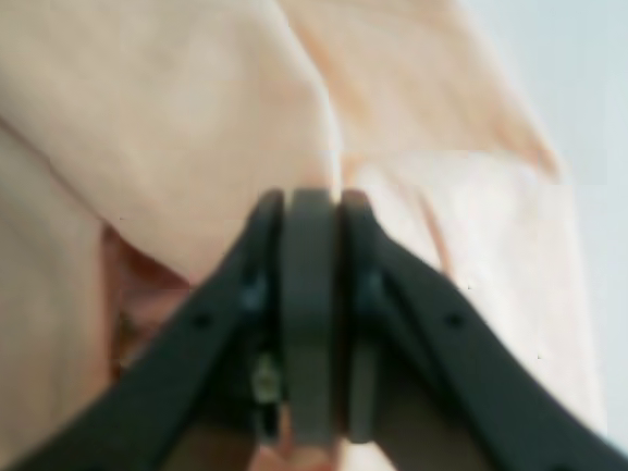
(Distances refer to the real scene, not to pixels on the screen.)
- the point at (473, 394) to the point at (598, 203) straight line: 13.4 cm
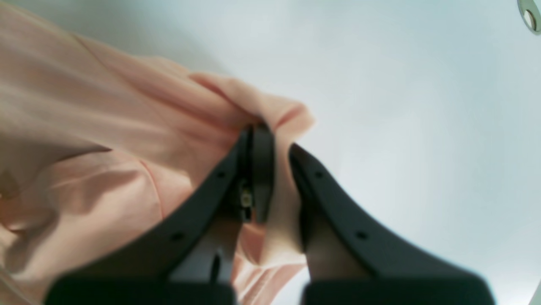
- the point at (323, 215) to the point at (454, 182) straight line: 28.4 cm
